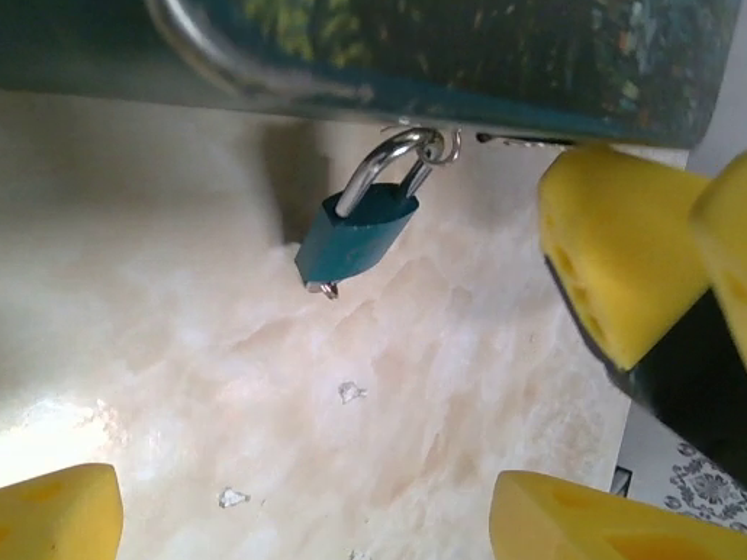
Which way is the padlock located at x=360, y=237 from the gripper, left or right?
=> I'd say right.
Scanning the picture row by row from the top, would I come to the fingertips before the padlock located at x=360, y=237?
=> No.
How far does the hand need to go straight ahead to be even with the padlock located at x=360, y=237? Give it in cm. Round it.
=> 5 centimetres ahead.
